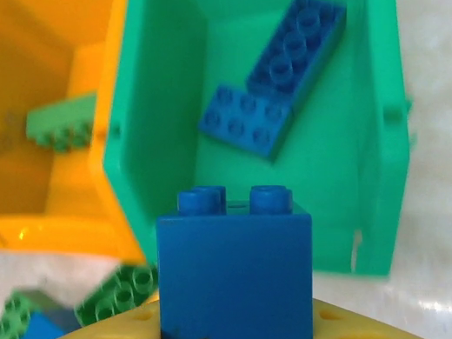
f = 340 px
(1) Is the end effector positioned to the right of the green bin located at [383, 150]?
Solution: no
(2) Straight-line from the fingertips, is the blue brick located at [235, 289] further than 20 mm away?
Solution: yes
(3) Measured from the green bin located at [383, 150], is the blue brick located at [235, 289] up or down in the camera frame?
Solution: down
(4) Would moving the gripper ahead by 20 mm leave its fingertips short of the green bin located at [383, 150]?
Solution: yes
